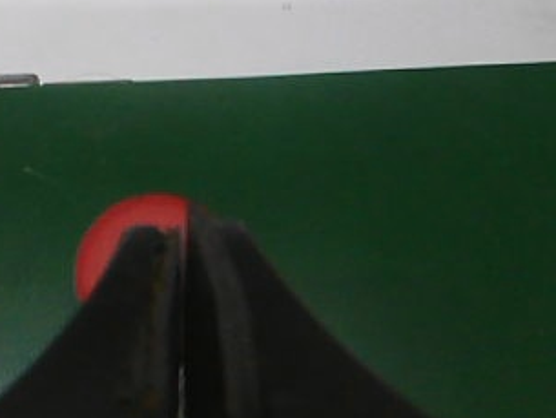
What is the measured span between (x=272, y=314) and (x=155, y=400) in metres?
0.017

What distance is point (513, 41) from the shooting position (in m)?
0.416

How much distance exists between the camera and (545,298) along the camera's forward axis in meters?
0.305

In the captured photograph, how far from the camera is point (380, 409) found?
0.254 feet

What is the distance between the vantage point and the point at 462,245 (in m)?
0.307

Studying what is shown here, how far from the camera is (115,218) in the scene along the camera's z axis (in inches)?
11.42

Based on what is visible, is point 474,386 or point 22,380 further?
point 474,386

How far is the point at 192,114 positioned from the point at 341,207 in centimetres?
6.0

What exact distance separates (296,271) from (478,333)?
5.9 centimetres

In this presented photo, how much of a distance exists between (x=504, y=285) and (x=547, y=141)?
55 millimetres

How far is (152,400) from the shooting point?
0.269ft

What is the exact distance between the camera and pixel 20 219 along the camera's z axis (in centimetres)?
29.0

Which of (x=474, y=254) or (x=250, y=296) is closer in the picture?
(x=250, y=296)

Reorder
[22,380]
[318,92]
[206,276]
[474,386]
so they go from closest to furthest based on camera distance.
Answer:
[22,380] < [206,276] < [474,386] < [318,92]

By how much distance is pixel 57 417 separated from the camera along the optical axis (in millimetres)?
74

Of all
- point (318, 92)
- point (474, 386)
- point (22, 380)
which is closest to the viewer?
point (22, 380)

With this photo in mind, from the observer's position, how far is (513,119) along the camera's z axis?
1.065 feet

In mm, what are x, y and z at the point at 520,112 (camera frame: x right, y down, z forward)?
(85, -35, 326)

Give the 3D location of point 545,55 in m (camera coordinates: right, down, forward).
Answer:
(0.120, -0.070, 0.415)

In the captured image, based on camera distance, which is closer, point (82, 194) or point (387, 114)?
point (82, 194)

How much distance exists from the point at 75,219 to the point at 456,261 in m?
0.125

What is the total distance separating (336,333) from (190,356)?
0.181 m

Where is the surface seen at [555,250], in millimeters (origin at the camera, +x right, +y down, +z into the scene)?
(90, 12, 311)
